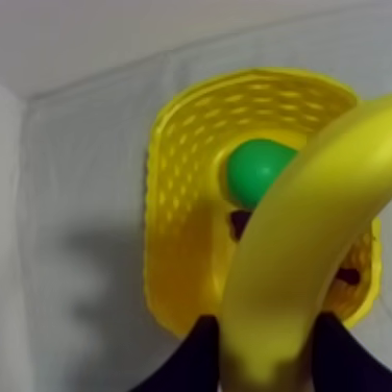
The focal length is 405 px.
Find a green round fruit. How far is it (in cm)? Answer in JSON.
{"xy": [256, 171], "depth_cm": 37.5}
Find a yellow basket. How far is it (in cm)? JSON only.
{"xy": [181, 209], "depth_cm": 37.7}
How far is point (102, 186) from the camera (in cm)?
46.1
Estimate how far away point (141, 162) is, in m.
0.457
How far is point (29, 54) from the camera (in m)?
0.423
